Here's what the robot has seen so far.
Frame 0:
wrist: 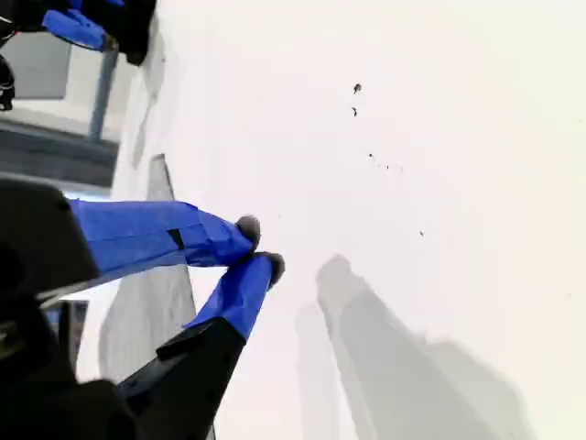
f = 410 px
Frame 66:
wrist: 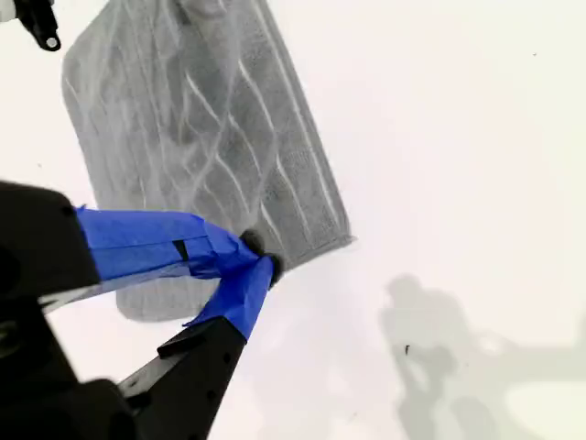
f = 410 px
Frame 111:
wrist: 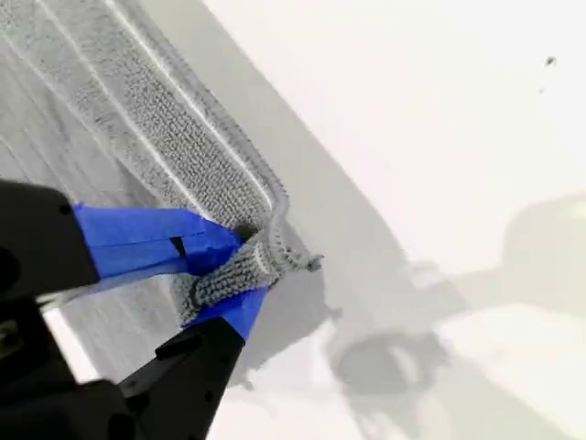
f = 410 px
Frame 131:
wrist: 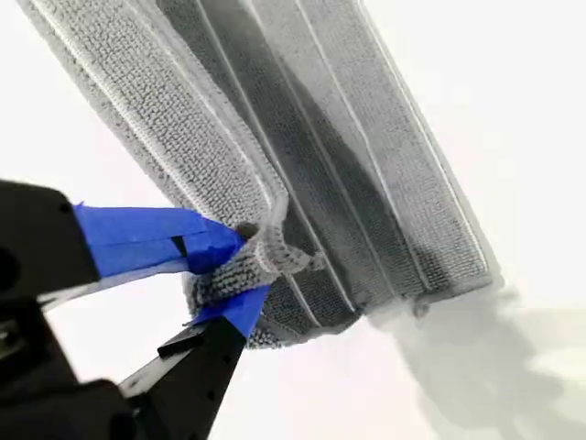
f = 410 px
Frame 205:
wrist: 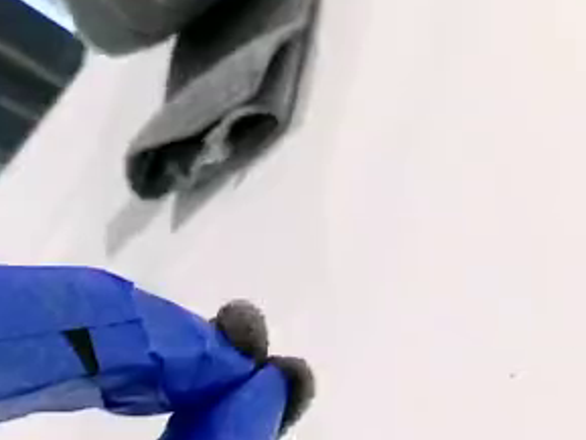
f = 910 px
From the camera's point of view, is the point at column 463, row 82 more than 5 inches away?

yes

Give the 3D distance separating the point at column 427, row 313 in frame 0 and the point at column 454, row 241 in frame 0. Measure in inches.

roughly 0.8 inches

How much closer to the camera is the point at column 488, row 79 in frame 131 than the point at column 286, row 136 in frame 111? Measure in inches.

1.0 inches

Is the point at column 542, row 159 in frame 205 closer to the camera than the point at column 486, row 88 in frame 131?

no

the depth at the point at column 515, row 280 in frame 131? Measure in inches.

roughly 6.7 inches

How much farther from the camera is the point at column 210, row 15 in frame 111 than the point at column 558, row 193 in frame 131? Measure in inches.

1.4 inches

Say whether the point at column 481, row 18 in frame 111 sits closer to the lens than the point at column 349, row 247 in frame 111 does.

yes

